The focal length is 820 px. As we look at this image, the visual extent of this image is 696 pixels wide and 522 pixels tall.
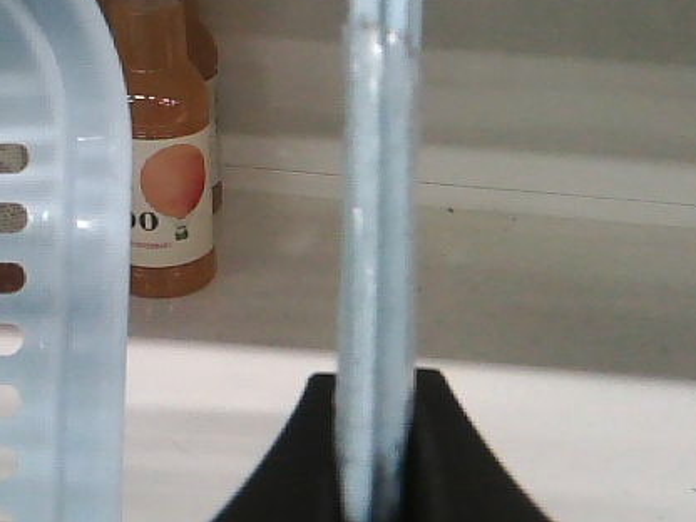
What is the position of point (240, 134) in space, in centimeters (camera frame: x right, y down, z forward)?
(-8.1, -9.6, 62.6)

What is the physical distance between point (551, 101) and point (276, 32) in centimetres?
20.5

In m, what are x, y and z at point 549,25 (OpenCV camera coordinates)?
(0.141, -0.165, 0.565)

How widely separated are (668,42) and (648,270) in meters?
0.160

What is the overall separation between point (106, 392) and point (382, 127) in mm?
160

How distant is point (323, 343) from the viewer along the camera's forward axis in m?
0.484

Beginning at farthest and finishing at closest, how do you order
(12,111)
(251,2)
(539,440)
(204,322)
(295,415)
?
1. (251,2)
2. (204,322)
3. (539,440)
4. (12,111)
5. (295,415)

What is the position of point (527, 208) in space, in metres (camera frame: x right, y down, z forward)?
(0.138, -0.041, 0.627)

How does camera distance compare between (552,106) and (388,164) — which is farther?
(552,106)

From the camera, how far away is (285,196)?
636 millimetres

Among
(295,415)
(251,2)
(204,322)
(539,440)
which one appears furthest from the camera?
(251,2)

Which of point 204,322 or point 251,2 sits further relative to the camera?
point 251,2

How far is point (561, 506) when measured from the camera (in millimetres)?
386

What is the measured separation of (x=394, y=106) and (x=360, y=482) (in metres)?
0.045

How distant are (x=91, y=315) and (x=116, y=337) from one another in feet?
0.033

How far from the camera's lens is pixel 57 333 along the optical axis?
23.0 centimetres

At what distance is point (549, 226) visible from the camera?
609mm

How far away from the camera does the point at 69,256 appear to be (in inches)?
8.75

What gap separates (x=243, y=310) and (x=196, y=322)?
1.16 inches

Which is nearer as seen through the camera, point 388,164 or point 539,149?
point 388,164

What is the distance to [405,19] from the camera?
0.103 m

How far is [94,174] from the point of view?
0.220 meters

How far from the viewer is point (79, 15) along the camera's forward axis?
200mm
